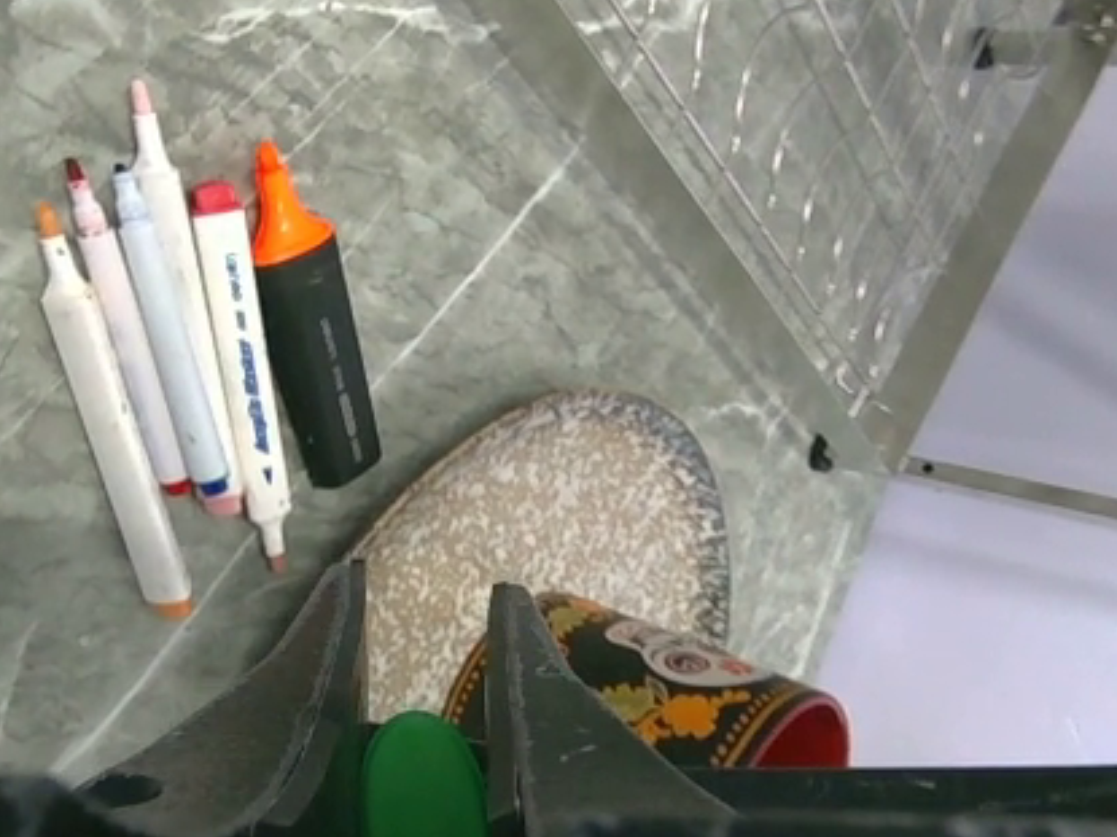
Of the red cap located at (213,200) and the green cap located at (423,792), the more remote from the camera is the red cap.
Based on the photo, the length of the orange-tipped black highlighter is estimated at 9.8 cm.
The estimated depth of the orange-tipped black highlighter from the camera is 28.9 cm.
